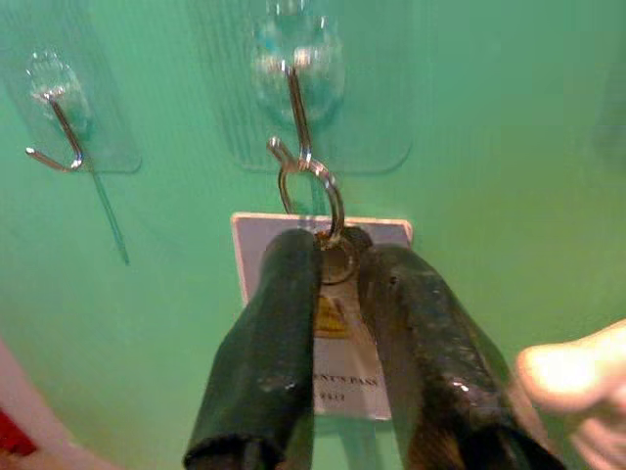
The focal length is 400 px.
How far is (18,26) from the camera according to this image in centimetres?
11.8

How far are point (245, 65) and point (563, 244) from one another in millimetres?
93

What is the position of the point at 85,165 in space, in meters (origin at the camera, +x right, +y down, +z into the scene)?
(-0.080, -0.023, 0.139)

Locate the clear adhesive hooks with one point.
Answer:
(292,92)

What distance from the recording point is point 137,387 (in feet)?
0.74

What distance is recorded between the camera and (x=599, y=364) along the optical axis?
0.257 feet

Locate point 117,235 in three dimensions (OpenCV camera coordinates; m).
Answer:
(-0.075, 0.002, 0.152)

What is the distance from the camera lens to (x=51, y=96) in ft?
0.42

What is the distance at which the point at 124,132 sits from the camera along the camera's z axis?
126 mm

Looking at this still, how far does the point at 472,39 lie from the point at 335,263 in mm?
68

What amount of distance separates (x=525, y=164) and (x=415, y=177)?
0.03 metres

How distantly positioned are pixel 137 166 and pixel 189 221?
0.080ft

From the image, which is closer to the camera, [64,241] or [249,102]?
[249,102]

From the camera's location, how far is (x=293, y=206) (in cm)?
11.7

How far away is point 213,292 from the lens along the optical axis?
5.86 inches

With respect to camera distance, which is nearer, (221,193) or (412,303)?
(412,303)

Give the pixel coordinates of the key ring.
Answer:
(310, 191)

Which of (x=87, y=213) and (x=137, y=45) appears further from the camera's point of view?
(x=87, y=213)

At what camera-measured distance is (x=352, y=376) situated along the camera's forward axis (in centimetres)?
12.8
